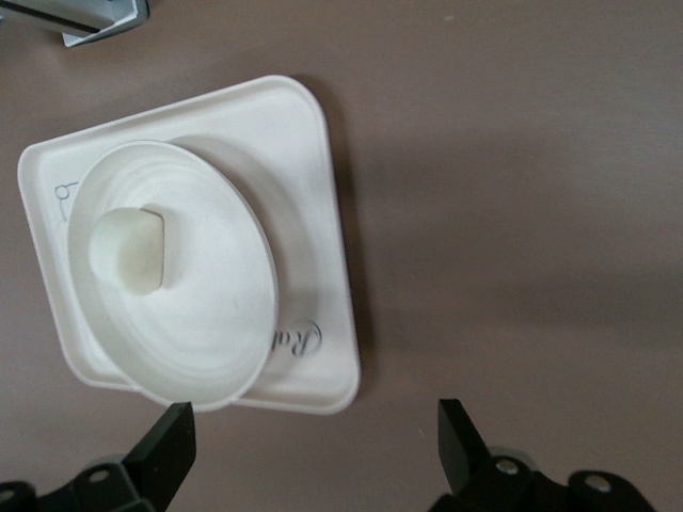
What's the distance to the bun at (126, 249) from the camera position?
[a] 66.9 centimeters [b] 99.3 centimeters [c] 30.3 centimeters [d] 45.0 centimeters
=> c
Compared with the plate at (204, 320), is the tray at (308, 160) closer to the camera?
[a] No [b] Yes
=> b
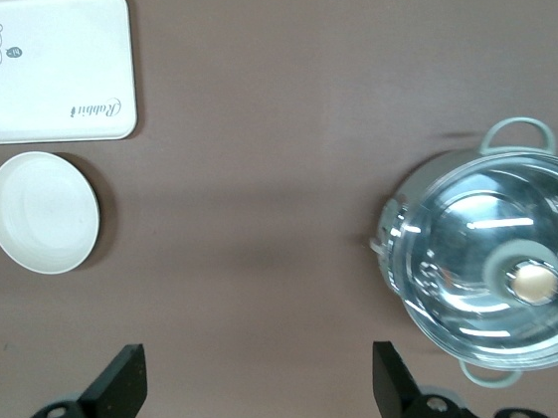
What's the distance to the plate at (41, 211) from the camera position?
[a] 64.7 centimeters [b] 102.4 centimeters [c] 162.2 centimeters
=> a
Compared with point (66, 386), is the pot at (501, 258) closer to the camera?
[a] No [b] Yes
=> b
